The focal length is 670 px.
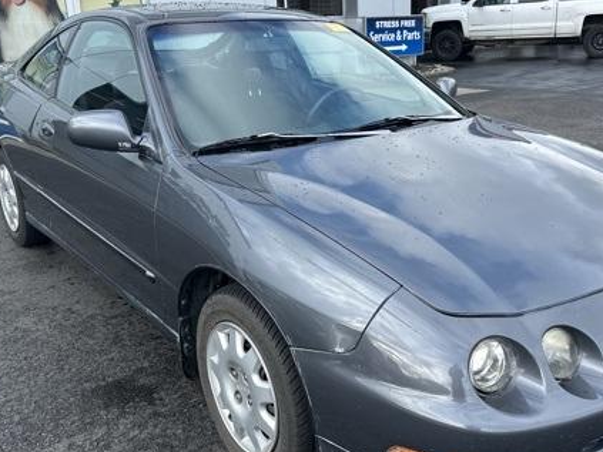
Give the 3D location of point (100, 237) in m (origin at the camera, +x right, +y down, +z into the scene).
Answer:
(-0.91, 0.05, 3.09)

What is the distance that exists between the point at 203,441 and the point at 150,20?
1.82 metres

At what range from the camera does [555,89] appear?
11.3m

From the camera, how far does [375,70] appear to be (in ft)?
10.9

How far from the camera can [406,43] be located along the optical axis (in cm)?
1142

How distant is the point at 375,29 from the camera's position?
36.1 ft

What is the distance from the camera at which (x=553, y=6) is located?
620 inches

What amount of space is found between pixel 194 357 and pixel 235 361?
0.43m

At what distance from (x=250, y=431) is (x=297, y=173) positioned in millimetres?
880

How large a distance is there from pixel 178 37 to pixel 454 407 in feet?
6.80

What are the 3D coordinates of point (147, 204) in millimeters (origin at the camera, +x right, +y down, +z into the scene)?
(-588, -83, 2593)

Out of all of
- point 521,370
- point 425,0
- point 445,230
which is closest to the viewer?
point 521,370

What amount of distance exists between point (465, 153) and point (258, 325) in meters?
1.11

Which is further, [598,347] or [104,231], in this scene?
[104,231]

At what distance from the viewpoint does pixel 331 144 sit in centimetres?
258

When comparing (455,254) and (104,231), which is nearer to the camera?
(455,254)

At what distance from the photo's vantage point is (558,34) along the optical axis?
629 inches

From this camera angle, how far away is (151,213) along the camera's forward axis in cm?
256

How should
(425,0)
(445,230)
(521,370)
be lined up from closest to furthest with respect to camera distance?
1. (521,370)
2. (445,230)
3. (425,0)

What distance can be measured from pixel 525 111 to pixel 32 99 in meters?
7.10

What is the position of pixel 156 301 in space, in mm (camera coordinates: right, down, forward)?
(-575, 300, 2691)

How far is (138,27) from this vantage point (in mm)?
2963

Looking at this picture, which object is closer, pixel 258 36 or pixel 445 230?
pixel 445 230
